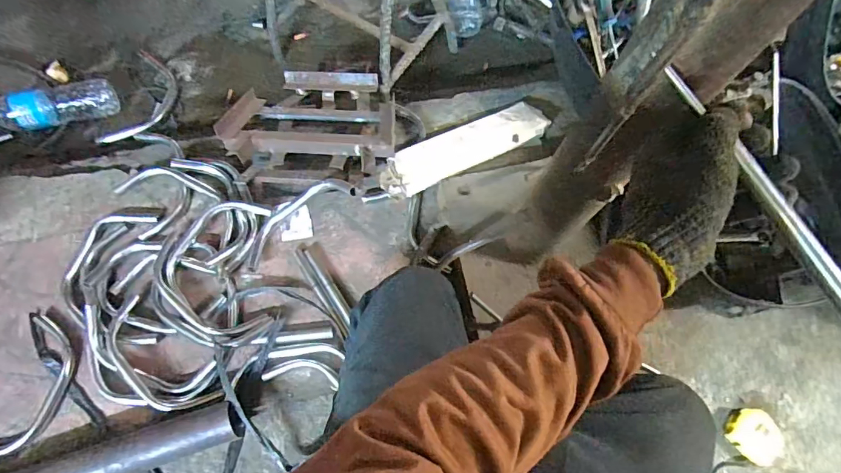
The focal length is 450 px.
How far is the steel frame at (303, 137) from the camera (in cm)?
86.8
